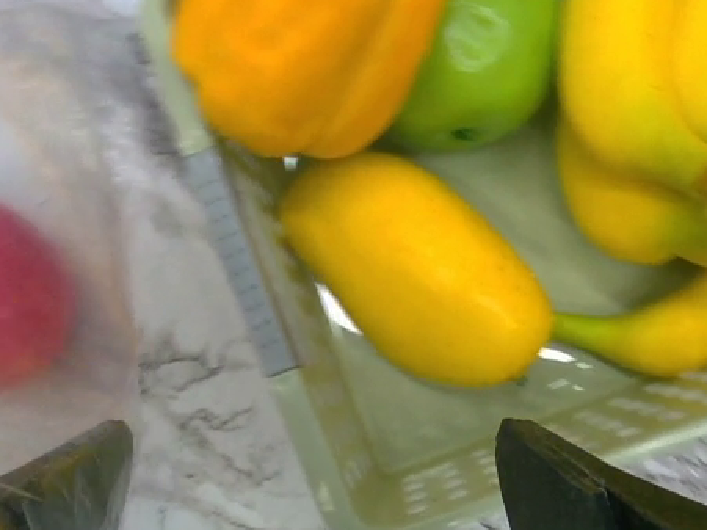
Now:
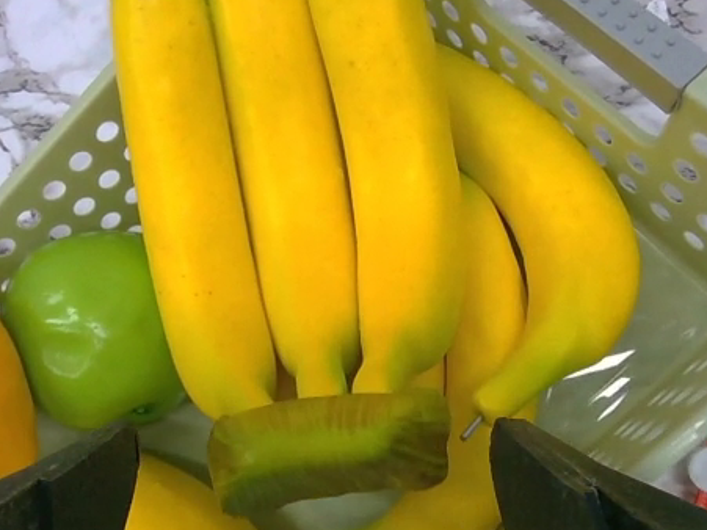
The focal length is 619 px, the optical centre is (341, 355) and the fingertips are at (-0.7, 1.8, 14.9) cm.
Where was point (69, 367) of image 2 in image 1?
[470, 53]
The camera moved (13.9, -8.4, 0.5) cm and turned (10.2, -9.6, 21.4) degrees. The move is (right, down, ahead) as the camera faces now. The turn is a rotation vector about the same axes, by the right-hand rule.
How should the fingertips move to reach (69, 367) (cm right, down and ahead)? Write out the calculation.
Match in image 1: (470, 53)
Lens distortion: small
With the camera's turn undone = (470, 53) rotated by (-10.2, 9.6, -21.4) degrees = (470, 127)
Shift in x = 470 - 69 = 401 px
Pixels from centre = 470 - 341 = 129 px
Depth = (focal length * move right - pixels from centre * move ahead) / shift = (619 * 13.9 - 129 * 0.5) / 401 = (8604.1 - 64.5) / 401 = 8539.6 / 401 = 21.3 cm
Right of the camera = (x - centre x) * depth / focal length = (69 - 341) * 21.3 / 619 = -9.4 cm
Down from the camera = (y - centre y) * depth / focal length = (367 - 355) * 21.3 / 619 = 0.4 cm
Offset = (right, down, depth) - fingertips = (-9.4, 0.4, 21.3) - (-0.7, 1.8, 14.9) = (-8.7, -1.4, 6.4) cm
Would the fingertips close on that exact spot? no
